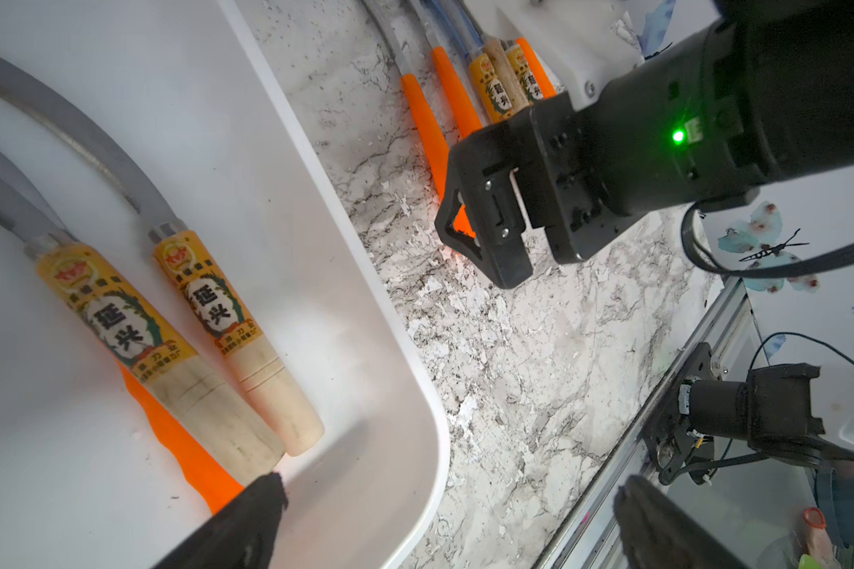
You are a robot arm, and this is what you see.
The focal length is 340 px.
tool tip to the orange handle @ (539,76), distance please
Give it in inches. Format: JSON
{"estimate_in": 15.0}
